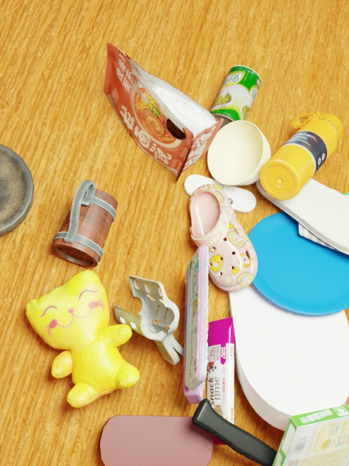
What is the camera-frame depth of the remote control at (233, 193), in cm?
108.0
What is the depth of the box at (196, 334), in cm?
91.1
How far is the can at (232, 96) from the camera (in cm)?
111.4
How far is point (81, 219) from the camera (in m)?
0.915
